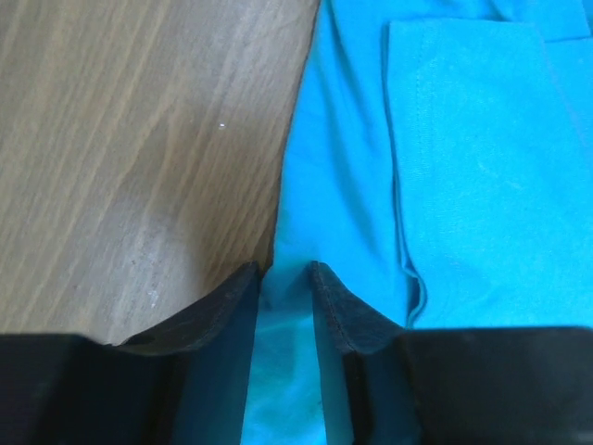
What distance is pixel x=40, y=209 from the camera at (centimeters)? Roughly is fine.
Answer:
It's roughly 13 cm from the lens.
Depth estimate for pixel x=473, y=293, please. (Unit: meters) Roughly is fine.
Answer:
Its depth is about 0.17 m.
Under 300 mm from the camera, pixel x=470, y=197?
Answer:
yes
